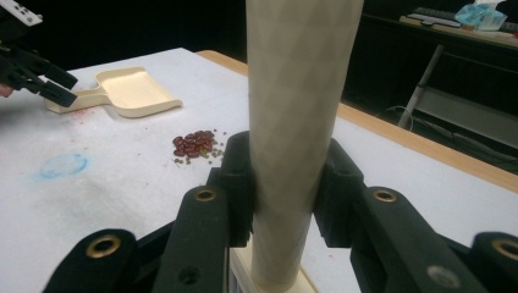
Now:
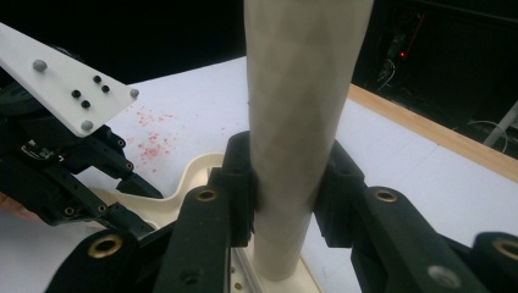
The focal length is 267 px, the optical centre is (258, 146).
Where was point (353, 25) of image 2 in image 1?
on the gripper
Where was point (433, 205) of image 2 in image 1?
hidden
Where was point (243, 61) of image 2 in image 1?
[166, 54]
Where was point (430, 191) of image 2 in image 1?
hidden
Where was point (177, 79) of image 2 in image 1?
[106, 68]
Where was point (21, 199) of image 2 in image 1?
out of view
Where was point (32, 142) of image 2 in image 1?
out of view
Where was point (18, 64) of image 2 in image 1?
out of view
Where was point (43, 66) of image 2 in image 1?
out of view
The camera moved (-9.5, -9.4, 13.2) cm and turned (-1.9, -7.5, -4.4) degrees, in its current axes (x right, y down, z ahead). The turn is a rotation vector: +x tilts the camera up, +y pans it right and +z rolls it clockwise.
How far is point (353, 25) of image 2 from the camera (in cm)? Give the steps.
Same point in image 1: it moves with the camera, so can't triangulate
Depth ≈ 5.2 cm
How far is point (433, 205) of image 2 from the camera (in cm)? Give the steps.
Same point in image 1: hidden, so can't triangulate
Depth ≈ 28.6 cm
